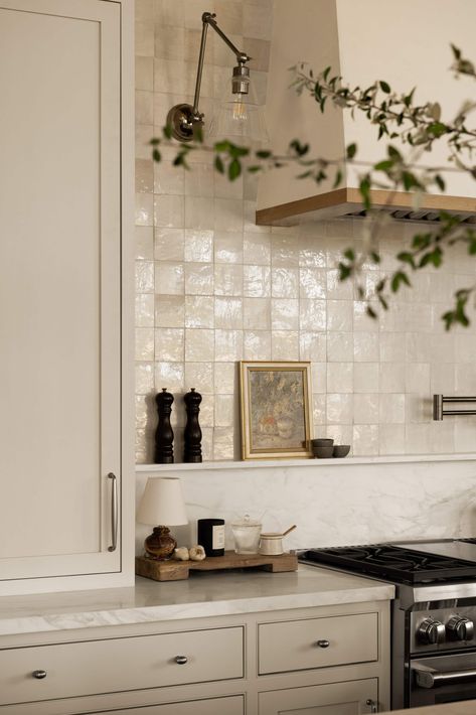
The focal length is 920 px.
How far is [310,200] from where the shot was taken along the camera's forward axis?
2.95 metres

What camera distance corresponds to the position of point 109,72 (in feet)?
8.63

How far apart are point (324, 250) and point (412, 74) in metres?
0.71

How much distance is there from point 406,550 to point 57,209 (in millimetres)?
1673

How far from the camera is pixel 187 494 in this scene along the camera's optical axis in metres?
3.09

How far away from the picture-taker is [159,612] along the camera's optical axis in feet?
7.86

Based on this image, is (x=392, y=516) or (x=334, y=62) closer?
(x=334, y=62)

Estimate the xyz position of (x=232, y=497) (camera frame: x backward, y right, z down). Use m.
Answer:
(-3.15, -0.02, 0.48)

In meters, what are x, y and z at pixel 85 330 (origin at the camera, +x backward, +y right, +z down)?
(-2.59, -0.43, -0.07)

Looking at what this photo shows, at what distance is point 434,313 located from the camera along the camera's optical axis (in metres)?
3.55

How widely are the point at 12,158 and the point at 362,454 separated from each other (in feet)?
5.43

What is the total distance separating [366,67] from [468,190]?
1.69ft

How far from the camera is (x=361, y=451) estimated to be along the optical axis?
3.39 metres

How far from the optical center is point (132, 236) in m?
2.65

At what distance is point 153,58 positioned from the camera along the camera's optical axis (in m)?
3.14

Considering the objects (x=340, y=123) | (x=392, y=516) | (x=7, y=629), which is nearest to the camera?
(x=7, y=629)

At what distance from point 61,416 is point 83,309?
304 mm

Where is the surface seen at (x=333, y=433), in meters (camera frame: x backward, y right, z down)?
(-3.37, 0.35, 0.28)

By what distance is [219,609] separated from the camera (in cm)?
247

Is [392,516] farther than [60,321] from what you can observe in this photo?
Yes

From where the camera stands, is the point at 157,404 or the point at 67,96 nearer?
the point at 67,96

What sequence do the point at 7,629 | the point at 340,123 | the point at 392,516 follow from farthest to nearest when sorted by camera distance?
the point at 392,516 → the point at 340,123 → the point at 7,629

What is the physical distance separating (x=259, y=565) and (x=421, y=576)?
520 mm
